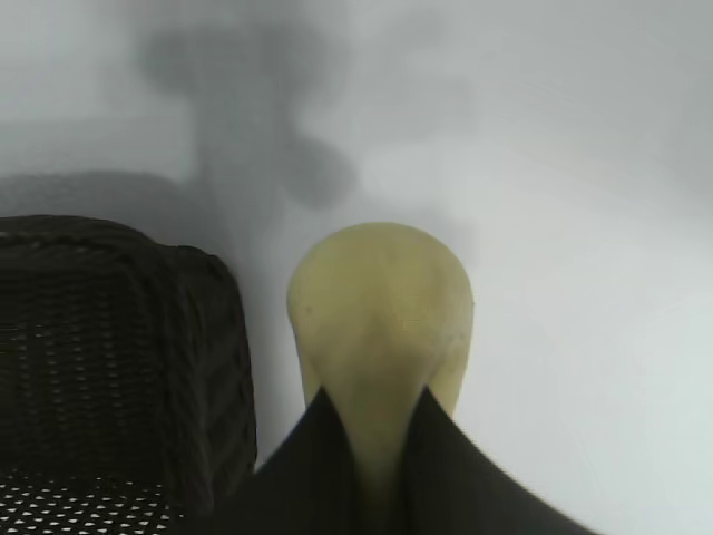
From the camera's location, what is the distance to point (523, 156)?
10.32 inches

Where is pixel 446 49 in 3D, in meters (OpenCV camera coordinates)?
(0.040, -0.096, 0.270)

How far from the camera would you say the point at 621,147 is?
0.821 ft

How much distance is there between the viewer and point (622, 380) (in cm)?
25.4

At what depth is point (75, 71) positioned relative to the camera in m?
0.332

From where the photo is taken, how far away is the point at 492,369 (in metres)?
0.270

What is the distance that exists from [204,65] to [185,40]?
18 millimetres

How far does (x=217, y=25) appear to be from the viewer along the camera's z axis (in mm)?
308

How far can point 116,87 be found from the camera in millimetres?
327

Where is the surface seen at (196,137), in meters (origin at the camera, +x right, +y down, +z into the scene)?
(-0.090, -0.065, 0.317)

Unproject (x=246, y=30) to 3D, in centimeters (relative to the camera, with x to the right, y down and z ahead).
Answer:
(-6.0, -11.8, 30.2)

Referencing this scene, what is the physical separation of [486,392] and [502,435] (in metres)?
0.021

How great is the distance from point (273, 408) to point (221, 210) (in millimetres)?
111

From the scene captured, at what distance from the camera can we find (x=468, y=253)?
27.1 centimetres

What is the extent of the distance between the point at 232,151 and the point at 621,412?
23.1cm

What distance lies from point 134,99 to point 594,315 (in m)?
0.268

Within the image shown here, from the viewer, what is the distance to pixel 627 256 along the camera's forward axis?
0.251 m
